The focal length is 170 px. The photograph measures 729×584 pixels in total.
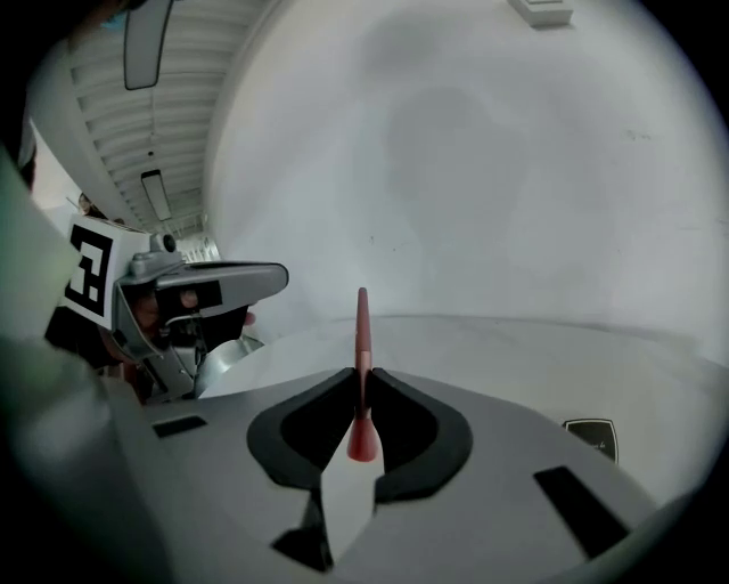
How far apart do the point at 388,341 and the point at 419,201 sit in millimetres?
306

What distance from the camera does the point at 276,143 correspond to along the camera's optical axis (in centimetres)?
48.3

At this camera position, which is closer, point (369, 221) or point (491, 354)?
point (491, 354)

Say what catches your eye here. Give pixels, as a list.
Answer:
- small dark square compact [591, 436]
- thin pink makeup pencil [362, 341]

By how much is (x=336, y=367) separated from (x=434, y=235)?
1.123 feet

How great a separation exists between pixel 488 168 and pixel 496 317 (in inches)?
11.21

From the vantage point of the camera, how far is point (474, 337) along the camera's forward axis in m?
0.298

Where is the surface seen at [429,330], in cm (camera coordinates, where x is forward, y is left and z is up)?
(36.5, -14.0, -9.7)

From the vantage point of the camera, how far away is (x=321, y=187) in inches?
17.74

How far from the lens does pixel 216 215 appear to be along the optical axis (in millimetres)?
1425

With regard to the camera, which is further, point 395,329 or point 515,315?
point 395,329

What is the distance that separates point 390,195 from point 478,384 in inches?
15.23

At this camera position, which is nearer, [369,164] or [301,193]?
[369,164]

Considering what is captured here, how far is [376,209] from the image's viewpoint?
0.382 m

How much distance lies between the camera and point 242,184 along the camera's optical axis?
0.779 m

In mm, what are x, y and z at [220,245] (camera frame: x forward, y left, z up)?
(1772, 1849, 514)

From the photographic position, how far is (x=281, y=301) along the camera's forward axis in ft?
3.290

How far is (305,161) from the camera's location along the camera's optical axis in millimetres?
443
